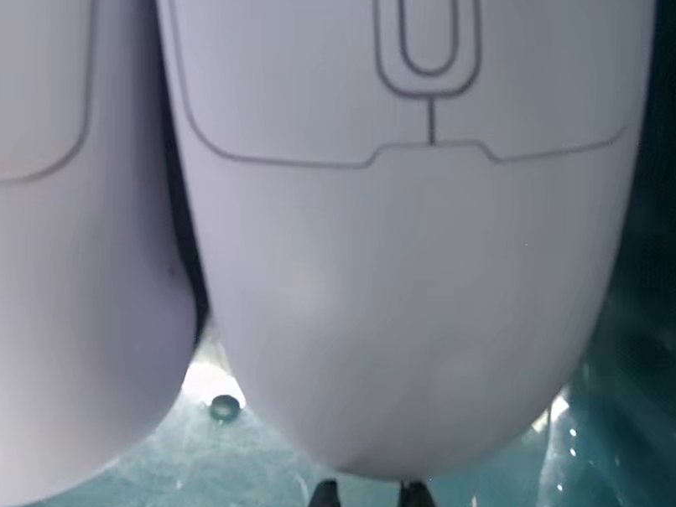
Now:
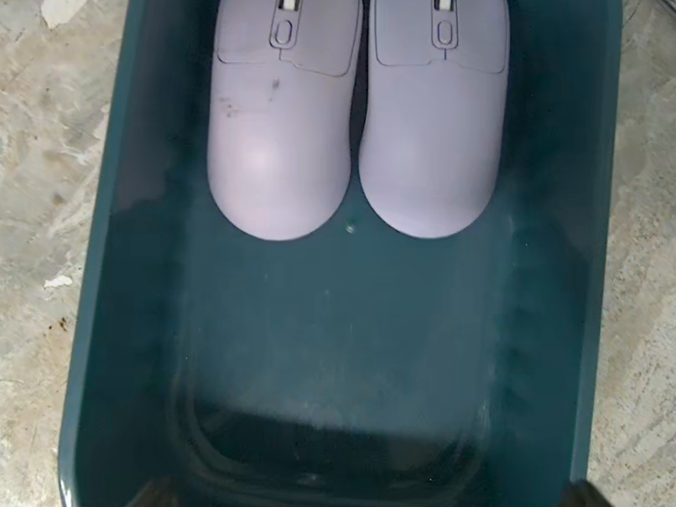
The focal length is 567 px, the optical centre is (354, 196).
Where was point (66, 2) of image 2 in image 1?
out of view
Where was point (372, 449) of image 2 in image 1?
out of view
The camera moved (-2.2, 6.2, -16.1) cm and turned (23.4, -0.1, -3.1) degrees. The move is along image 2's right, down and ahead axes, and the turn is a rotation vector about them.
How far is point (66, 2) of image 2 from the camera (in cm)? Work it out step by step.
In image 1: out of view, so can't triangulate
Estimated depth ≈ 25.4 cm
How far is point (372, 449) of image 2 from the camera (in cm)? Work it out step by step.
In image 1: out of view, so can't triangulate
Estimated depth ≈ 24.1 cm
